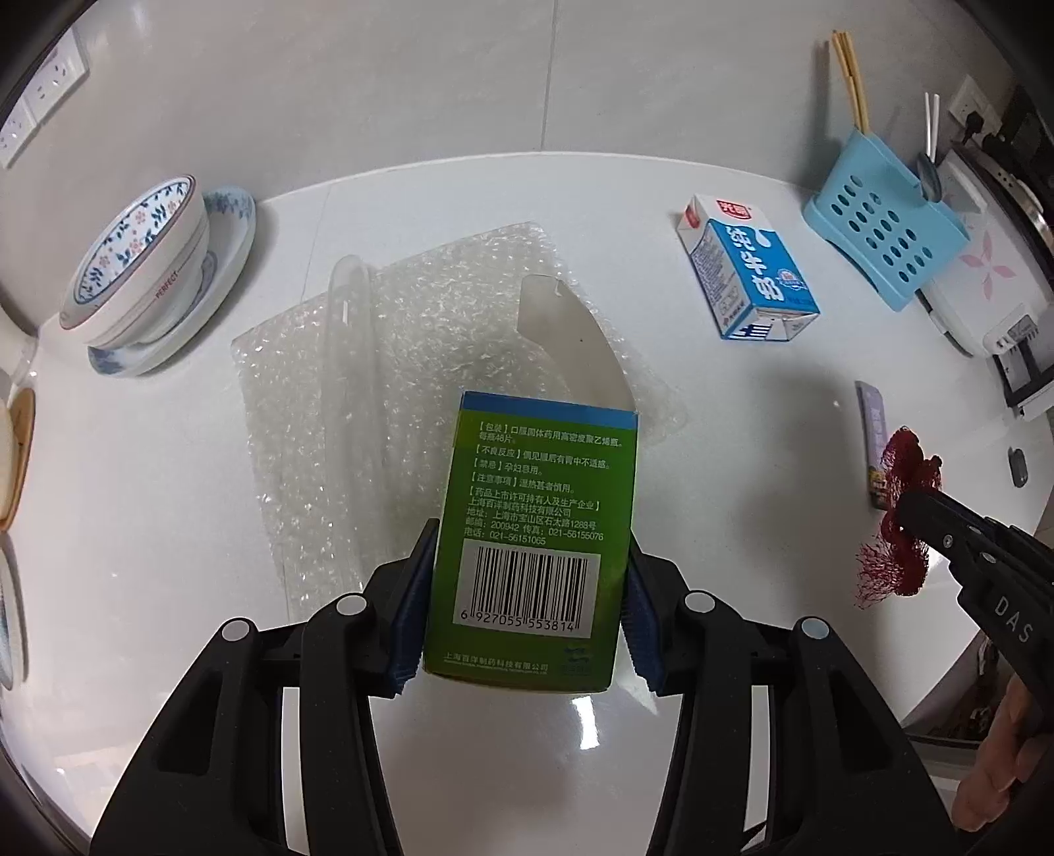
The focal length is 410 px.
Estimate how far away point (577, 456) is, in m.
0.101
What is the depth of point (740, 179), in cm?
32.7
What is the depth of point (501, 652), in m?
0.085
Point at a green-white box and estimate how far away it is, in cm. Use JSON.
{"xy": [532, 551], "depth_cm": 9.3}
